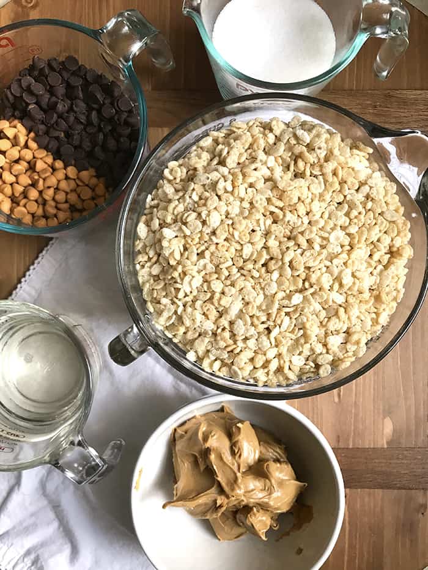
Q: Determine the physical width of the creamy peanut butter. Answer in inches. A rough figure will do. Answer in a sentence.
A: The creamy peanut butter has a width of 4 inches.
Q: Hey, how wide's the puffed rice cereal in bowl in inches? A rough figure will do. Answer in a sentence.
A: The physical width of the puffed rice cereal in bowl comes out to 7 inches.
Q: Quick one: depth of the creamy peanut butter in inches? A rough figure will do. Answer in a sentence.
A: In this image, the depth of the creamy peanut butter is roughly 28 inches.
